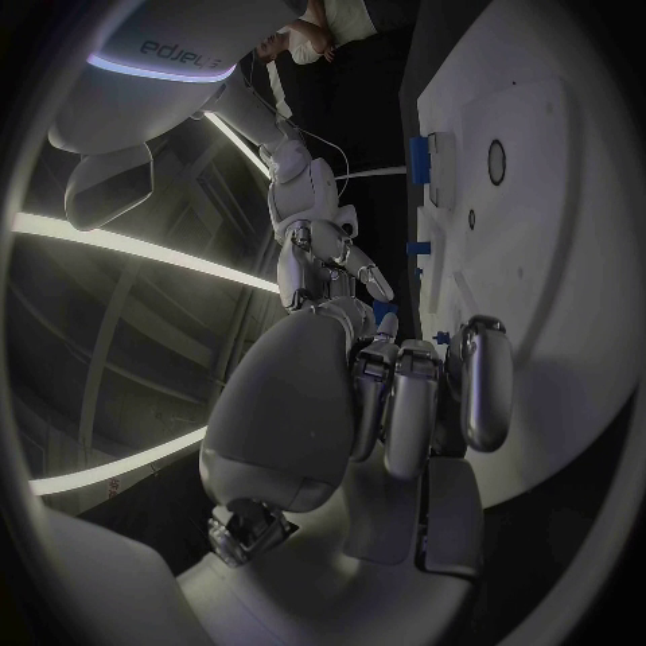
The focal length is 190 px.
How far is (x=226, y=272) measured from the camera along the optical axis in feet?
5.338

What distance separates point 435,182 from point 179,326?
269.2 cm

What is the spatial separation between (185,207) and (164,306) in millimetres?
967

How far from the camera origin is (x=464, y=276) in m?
0.125

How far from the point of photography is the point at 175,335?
5.742 ft

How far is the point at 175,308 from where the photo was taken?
1.833 m

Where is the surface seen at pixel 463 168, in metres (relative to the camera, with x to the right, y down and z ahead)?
(0.109, -0.099, 0.100)

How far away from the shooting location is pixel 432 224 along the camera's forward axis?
20.2 cm

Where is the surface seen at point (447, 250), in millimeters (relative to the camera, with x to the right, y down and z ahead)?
(134, -65, 171)

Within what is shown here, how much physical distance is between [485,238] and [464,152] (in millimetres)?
65

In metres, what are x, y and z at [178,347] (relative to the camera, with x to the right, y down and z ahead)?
(-1.832, 0.238, 1.799)

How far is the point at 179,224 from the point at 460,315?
99.04 inches

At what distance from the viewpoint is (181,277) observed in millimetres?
1865

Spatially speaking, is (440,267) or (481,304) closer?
(481,304)

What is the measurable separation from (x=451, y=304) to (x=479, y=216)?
76 millimetres

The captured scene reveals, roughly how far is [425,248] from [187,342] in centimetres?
261.7

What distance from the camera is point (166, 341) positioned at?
5.298 ft

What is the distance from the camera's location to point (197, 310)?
2.193 meters

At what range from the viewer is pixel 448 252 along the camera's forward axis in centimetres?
16.6
